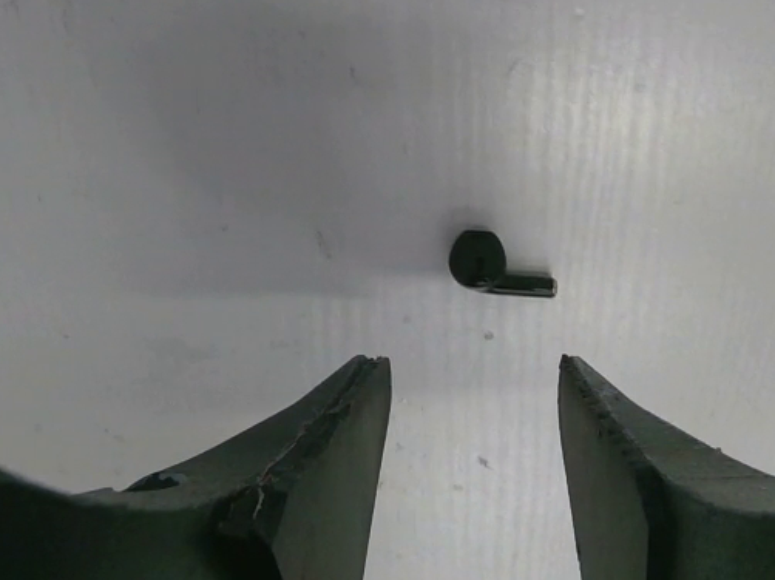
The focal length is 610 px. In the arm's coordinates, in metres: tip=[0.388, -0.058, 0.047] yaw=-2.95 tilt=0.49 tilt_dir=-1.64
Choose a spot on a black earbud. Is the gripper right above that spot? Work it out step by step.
Black earbud: at (477, 259)
Where the gripper would land: (457, 316)
Offset right in the picture ≈ 0.006 m
Offset up in the picture ≈ 0.019 m
Picture right, in the arm's axes = (cos(yaw), sin(yaw)) = (cos(-2.95), sin(-2.95)) = (-0.982, -0.190)
Picture up, in the arm's axes = (-sin(yaw), cos(yaw)) = (0.190, -0.982)
Move = offset right · picture right + offset up · picture up = 0.006 · (-0.982, -0.190) + 0.019 · (0.190, -0.982) = (-0.002, -0.020) m
New position = tip + move = (0.388, -0.058) + (-0.002, -0.020) = (0.386, -0.078) m
Distance to move = √((-0.002)² + (-0.020)²) = 0.02010 m
Lined up (within 0.02 m)? 0.02010 ≥ 0.02, so no
